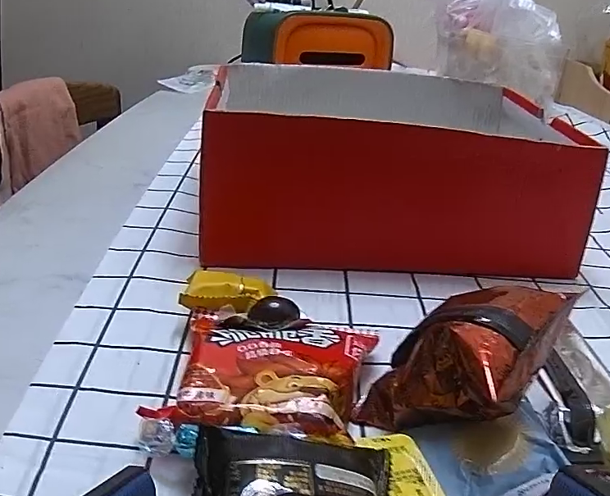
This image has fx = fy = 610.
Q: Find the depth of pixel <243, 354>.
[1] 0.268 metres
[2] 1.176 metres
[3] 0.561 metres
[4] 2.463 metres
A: 1
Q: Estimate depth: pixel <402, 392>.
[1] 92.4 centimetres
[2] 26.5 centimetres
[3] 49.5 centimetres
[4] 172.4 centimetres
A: 2
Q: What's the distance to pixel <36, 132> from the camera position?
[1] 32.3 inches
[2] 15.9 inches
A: 1
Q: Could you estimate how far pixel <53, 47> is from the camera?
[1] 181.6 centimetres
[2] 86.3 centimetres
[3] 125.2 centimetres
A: 3
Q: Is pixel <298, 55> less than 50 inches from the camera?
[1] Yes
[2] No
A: 1
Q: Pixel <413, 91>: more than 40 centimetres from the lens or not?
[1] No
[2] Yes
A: 2
